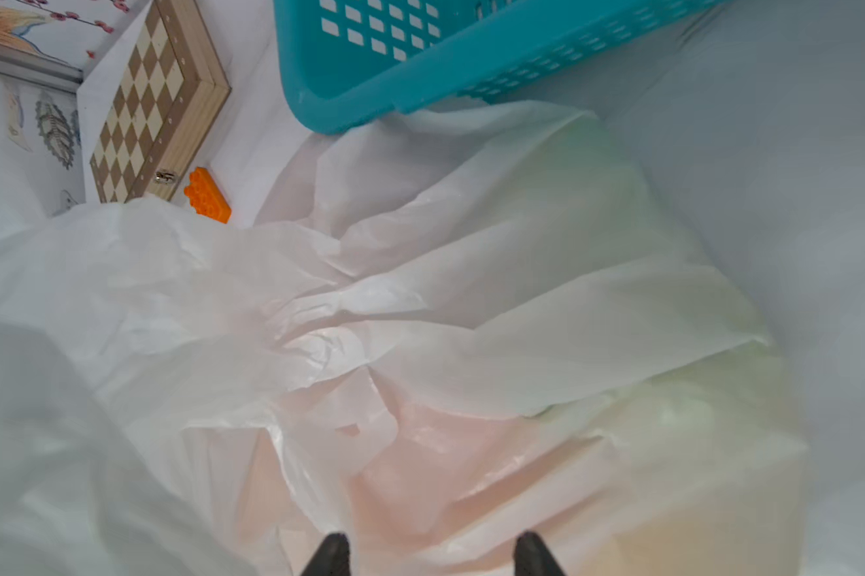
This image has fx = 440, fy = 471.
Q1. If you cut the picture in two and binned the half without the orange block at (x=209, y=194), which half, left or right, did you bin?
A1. right

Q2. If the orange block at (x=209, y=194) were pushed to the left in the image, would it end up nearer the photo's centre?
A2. no

